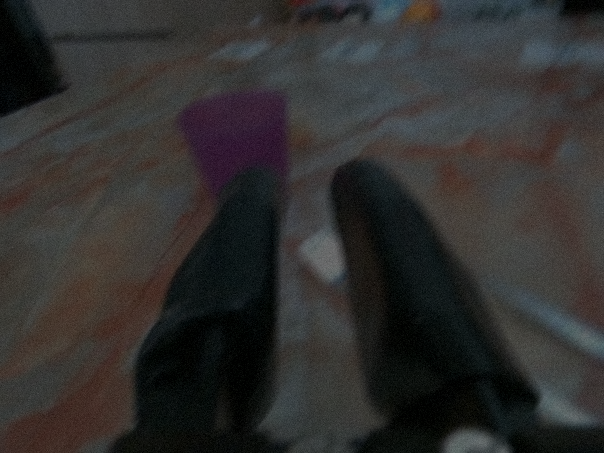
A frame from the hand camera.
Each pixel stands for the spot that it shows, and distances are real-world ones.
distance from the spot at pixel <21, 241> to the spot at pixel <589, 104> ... 544 mm
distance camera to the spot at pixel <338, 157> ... 366 mm
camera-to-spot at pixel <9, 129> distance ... 537 mm
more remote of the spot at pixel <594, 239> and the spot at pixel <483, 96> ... the spot at pixel <483, 96>
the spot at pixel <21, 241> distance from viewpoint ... 318 mm
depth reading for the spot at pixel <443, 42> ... 633 mm
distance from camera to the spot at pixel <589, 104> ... 401 mm
